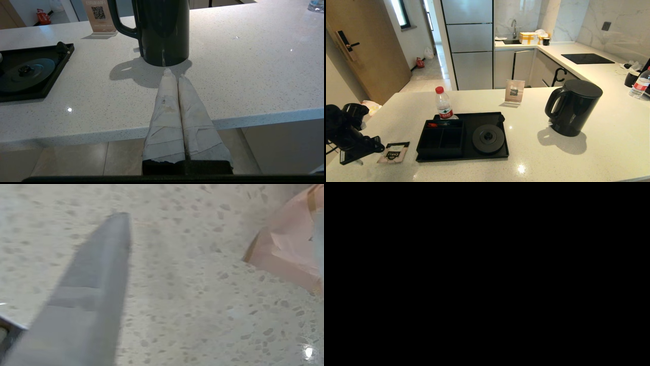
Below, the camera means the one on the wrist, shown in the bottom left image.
Operator: Could you estimate how far the spot at (160, 239) is from the camera? [cm]
Robot: 16.3 centimetres
Operator: How far into the scene is the spot at (200, 214), counting from the camera? [cm]
Robot: 15.4 centimetres
Operator: From where this photo was taken, how far away is the spot at (21, 316)? [cm]
Robot: 19.5 centimetres
Operator: For this image, is the spot at (274, 198) less than 30 centimetres away from the camera? Write 1 for yes and 0 for no.
Robot: 1
Operator: how far is it the spot at (244, 306) to the spot at (200, 214)
[cm]
Robot: 4.8 centimetres
